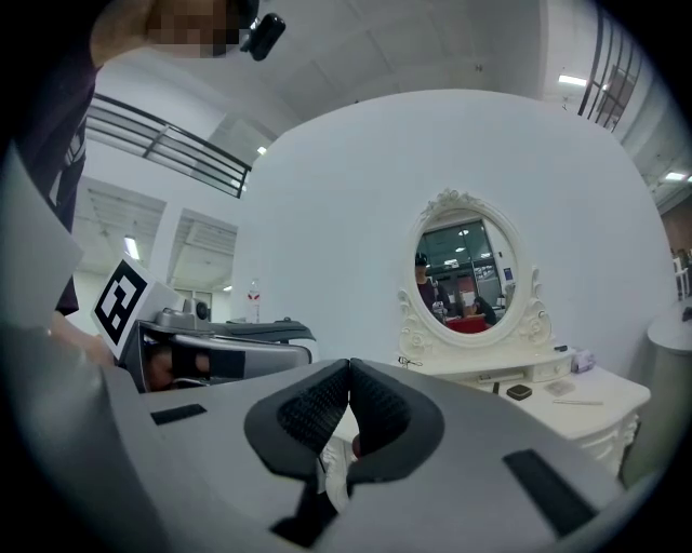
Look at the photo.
### Quick one: the spot at (391, 380) or the spot at (481, 199), which is farther out from the camera?
A. the spot at (391, 380)
B. the spot at (481, 199)
B.

### Quick one: the spot at (205, 321) or the spot at (418, 389), which is farther out from the camera?
A. the spot at (205, 321)
B. the spot at (418, 389)
A.

### Quick one: the spot at (374, 243) or the spot at (282, 350), which is farther out from the camera?
A. the spot at (282, 350)
B. the spot at (374, 243)
B.

### Let me know the depth of the spot at (263, 320).
A. 85.2 in
B. 50.7 in
B.

